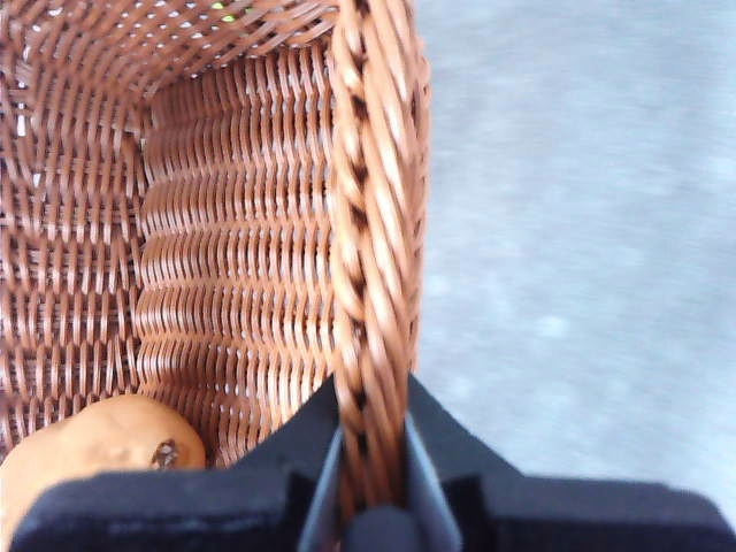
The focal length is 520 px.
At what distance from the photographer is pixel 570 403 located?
0.816ft

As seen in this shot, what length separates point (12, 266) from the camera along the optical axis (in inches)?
8.06

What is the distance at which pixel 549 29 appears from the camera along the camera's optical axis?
271 mm

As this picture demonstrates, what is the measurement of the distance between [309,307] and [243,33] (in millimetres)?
105

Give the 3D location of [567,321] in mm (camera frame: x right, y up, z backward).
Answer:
(93, -23, -253)

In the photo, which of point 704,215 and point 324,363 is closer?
point 324,363

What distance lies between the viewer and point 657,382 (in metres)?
0.24

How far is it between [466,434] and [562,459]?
0.592 ft

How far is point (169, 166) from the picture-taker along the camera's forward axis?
229 millimetres

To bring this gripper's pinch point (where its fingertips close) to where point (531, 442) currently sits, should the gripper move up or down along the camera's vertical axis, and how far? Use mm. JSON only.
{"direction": "down", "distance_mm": 56}

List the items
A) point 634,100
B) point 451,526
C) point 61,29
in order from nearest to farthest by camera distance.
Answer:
point 451,526 → point 61,29 → point 634,100

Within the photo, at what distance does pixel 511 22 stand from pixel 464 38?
0.084 ft

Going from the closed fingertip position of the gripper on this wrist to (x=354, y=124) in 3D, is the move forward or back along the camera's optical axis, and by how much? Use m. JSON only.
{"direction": "back", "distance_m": 0.043}

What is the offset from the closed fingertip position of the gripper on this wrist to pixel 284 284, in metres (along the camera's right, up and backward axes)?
(-0.033, 0.022, -0.052)

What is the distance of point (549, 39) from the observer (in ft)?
0.89

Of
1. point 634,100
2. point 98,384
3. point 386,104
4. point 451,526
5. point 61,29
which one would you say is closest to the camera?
point 451,526

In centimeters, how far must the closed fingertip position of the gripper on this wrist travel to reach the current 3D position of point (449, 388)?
14.5

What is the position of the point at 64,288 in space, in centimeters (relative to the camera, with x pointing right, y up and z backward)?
(-13.1, -0.6, -21.9)

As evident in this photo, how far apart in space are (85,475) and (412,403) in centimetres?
11.9

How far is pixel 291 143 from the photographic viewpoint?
7.56 inches

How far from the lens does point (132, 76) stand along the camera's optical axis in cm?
22.3

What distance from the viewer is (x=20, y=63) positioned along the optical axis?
0.20 metres

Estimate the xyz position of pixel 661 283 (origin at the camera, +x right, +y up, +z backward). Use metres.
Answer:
(0.131, -0.004, -0.241)

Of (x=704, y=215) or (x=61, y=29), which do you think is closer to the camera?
(x=61, y=29)

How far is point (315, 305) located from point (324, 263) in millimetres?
15

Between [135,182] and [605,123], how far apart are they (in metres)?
0.23

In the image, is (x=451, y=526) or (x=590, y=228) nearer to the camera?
(x=451, y=526)
